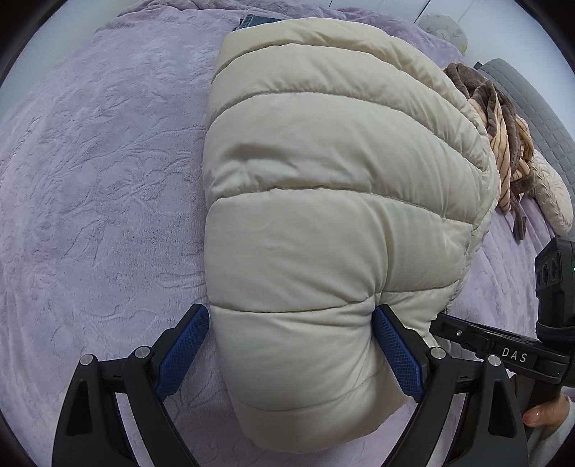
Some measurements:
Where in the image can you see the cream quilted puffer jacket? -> <323, 179>
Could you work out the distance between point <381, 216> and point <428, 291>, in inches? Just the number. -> 2.6
